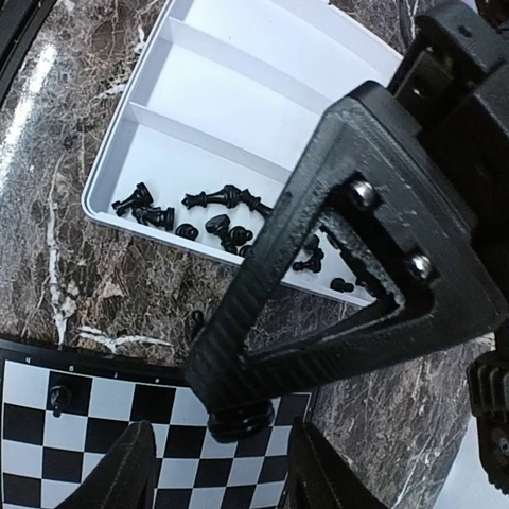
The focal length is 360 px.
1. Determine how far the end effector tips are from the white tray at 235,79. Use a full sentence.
Distance from the claw tips to the white tray at 235,79 is estimated at 11.0 inches.
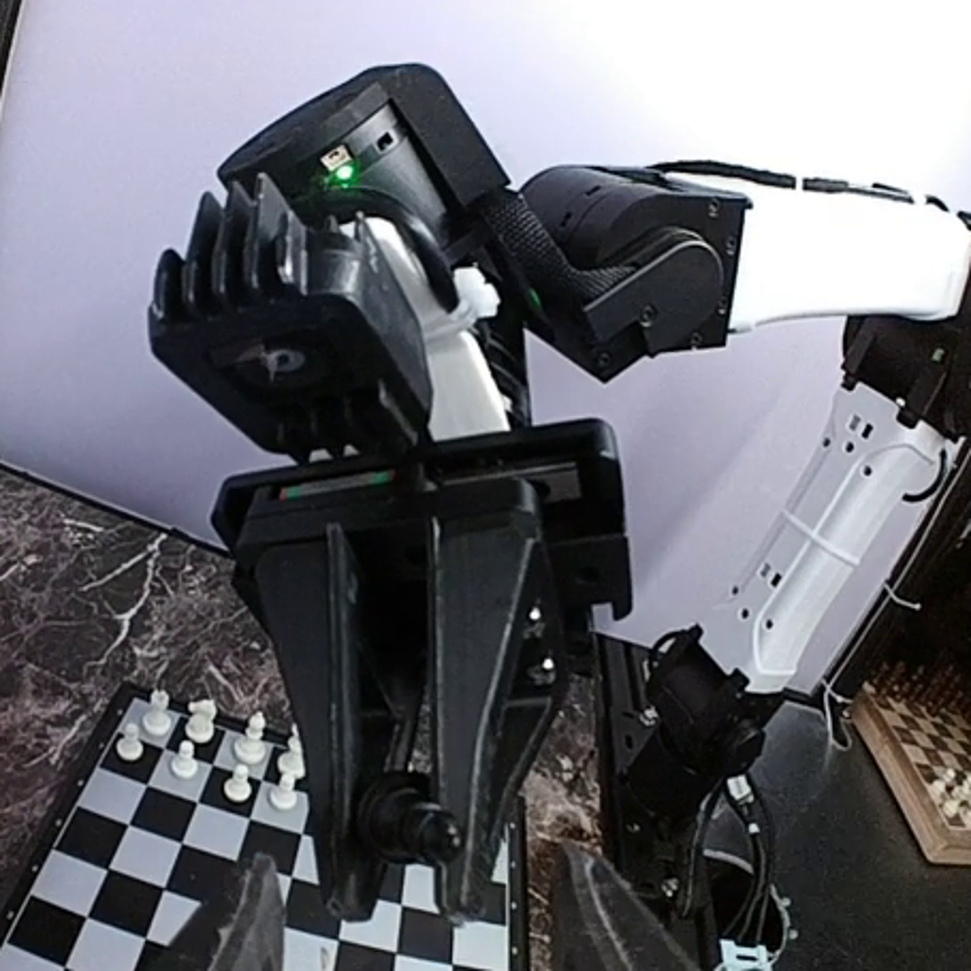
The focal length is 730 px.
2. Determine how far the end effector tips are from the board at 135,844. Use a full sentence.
Distance from the claw tips to the board at 135,844 is estimated at 12.8 inches.
